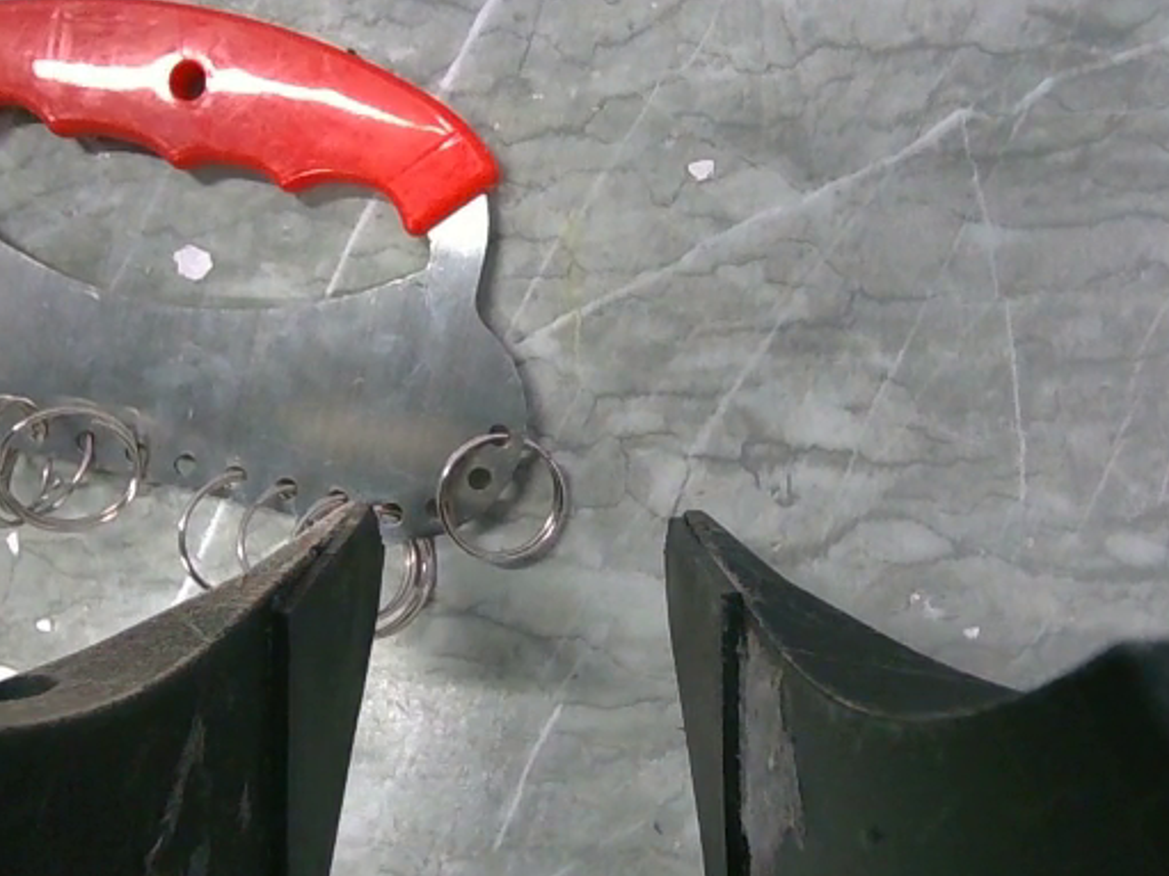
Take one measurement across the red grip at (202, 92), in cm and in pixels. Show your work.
True size ≈ 2.9 cm
Opposite edges: (186, 168), (221, 11)
Size in the image = √((221 − 186)² + (168 − 11)²) = 161 px
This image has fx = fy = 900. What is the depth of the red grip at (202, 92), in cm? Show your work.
Depth = focal length × true size / size in the image = 900 × 2.9 / 161 = 16.2 cm
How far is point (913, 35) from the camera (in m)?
0.155
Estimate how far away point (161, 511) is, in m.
0.176
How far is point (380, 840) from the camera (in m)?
0.174
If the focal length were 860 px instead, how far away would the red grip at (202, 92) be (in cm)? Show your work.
Depth = focal length × true size / size in the image = 860 × 2.9 / 161 = 15.5 cm
